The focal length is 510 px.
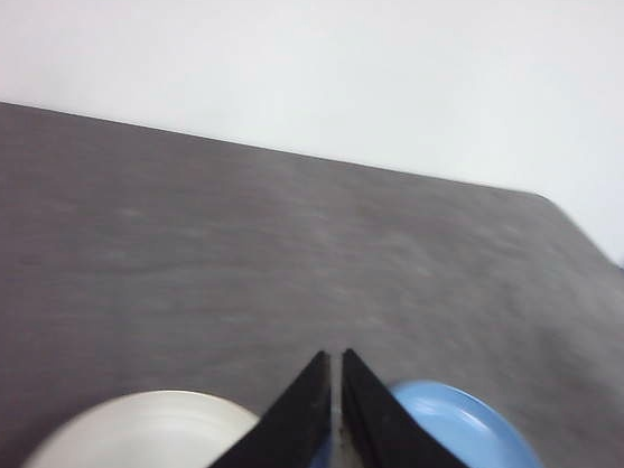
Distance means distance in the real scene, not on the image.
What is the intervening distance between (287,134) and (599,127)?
68.5 cm

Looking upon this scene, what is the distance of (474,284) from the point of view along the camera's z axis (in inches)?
30.62

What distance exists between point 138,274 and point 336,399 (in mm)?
240

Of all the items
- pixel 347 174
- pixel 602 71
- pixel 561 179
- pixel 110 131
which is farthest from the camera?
pixel 561 179

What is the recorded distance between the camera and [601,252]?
107.8cm

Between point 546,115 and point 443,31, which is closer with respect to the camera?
point 443,31

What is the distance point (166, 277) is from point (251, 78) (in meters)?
0.34

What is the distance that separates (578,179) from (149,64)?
94.8 centimetres

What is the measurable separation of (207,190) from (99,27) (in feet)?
0.77

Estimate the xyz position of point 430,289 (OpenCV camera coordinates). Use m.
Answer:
(0.171, 0.080, 0.722)

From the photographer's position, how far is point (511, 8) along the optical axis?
80.0 cm

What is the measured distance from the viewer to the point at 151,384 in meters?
0.45

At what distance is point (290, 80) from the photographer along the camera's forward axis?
76.7 cm

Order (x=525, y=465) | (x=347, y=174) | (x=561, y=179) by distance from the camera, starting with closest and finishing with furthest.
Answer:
1. (x=525, y=465)
2. (x=347, y=174)
3. (x=561, y=179)

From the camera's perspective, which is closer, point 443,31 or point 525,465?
point 525,465

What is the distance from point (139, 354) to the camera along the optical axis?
466 millimetres

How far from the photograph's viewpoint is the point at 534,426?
59.2cm

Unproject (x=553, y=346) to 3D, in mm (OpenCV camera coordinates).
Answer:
(357, 166, 734)

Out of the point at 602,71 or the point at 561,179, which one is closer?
the point at 602,71

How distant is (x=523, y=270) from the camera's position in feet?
2.87

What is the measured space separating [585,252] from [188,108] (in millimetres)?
834

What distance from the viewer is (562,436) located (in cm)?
59.7

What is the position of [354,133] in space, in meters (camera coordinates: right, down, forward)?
(0.073, -0.172, 0.873)
